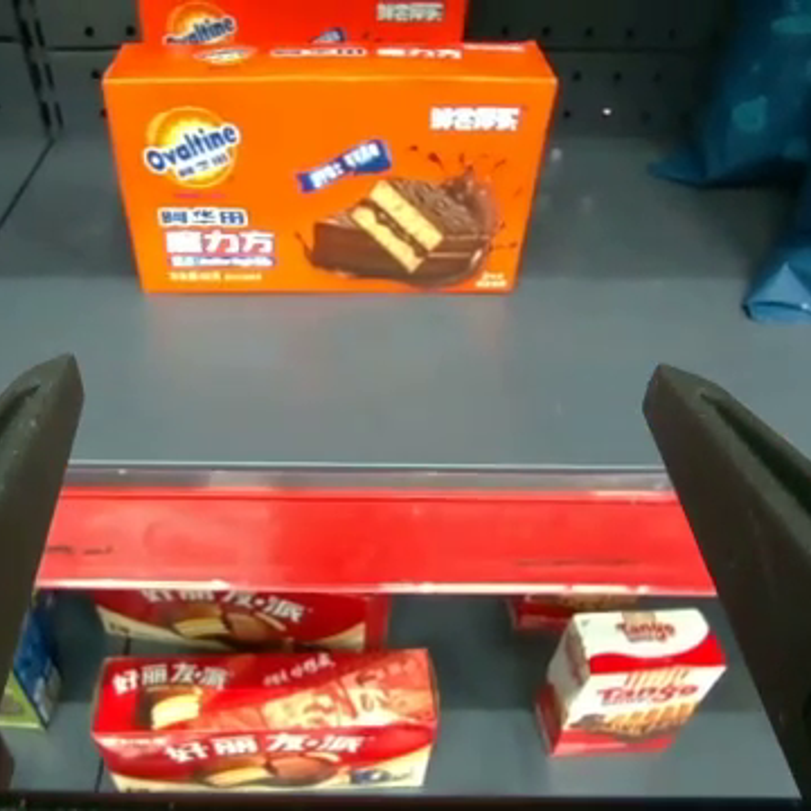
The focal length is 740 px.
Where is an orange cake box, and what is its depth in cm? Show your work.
Pixel: (327, 165)
Edges: (118, 167), (539, 167)
Apparent size = 539 - 118 = 421 px
Actual size ≈ 18.1 cm
Distance = focal length · actual size / apparent size = 740 · 18.1 / 421 = 31.8 cm
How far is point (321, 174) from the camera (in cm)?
32.0
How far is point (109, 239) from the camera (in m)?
0.385
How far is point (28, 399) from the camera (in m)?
0.108
